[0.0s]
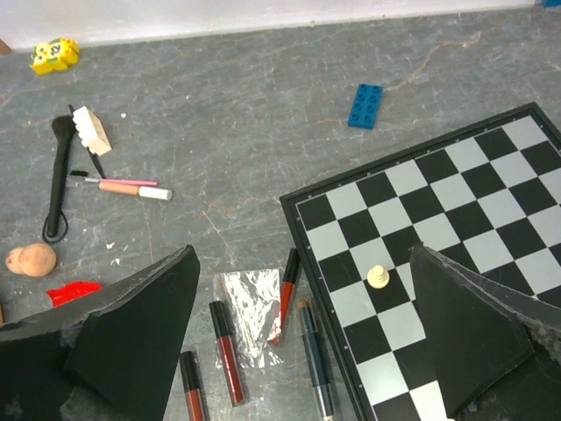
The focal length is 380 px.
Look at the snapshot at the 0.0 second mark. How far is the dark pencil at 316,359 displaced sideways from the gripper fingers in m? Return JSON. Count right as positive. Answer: {"right_m": 0.010}
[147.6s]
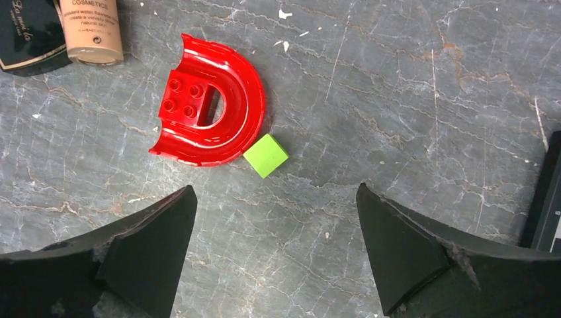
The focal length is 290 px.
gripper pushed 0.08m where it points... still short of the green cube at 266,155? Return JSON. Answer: {"result": false}
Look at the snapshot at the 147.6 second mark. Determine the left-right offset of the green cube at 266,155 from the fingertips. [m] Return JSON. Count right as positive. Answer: {"right_m": -0.008}
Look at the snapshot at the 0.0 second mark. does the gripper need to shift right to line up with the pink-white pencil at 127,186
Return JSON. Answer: {"result": false}
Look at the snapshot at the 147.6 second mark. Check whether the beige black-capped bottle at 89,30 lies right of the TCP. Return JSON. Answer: {"result": false}
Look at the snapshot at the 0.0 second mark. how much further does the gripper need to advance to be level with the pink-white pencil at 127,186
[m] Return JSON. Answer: {"result_m": 0.248}
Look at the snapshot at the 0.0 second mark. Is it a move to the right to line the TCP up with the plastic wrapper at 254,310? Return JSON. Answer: {"result": false}
